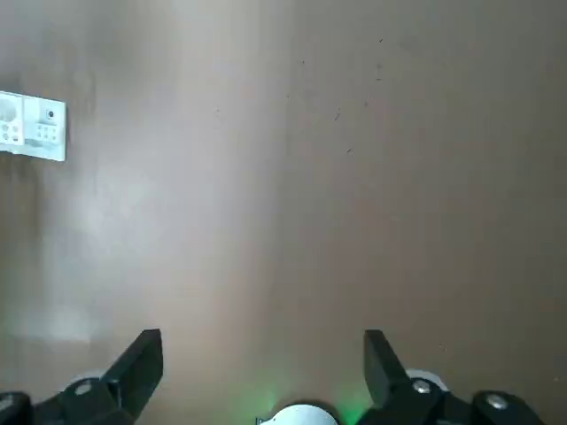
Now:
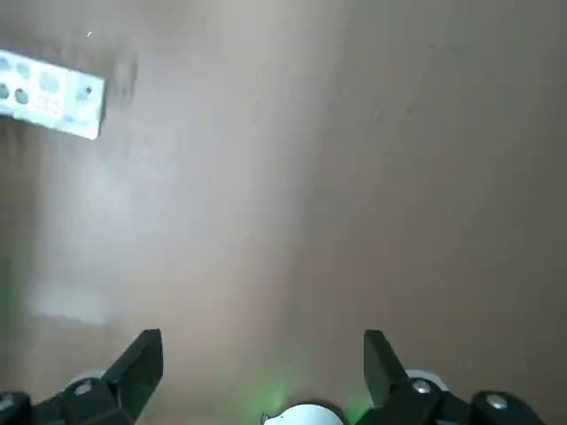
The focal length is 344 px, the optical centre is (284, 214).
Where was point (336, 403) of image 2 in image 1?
[329, 402]
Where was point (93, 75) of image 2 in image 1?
[53, 100]
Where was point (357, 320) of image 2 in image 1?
[340, 316]
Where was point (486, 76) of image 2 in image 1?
[439, 62]
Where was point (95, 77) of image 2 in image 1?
[55, 101]
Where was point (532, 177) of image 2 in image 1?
[496, 157]
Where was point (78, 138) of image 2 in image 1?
[46, 162]
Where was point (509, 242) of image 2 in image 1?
[482, 224]
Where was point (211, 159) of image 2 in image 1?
[178, 170]
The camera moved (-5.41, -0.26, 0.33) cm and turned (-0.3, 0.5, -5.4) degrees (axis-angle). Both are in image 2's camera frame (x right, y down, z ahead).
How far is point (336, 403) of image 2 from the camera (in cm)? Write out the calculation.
Same point in image 1: (329, 402)
Lens distortion: small
Corrected for the turn = (329, 402) rotated by (0.3, -0.5, 5.4) degrees = (308, 403)
Parallax in x = 308 − 336 = -28 px
Pixels from centre = 308 − 284 = 24 px
Depth = (focal length × move right − pixels from centre × move ahead) ÷ parallax = (344 × (-5.41) − 24 × 0.33) ÷ (-28) = (-1861.04 − 7.92) ÷ (-28) = -1868.96 ÷ (-28) = 66.7 cm
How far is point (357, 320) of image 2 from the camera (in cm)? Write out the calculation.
Same point in image 1: (340, 316)
Lens distortion: small
Corrected for the turn = (340, 316) rotated by (0.3, -0.5, 5.4) degrees = (327, 319)
Parallax in x = 327 − 357 = -30 px
Pixels from centre = 327 − 284 = 43 px
Depth = (focal length × move right − pixels from centre × move ahead) ÷ parallax = (344 × (-5.41) − 43 × 0.33) ÷ (-30) = (-1861.04 − 14.19) ÷ (-30) = -1875.23 ÷ (-30) = 62.5 cm
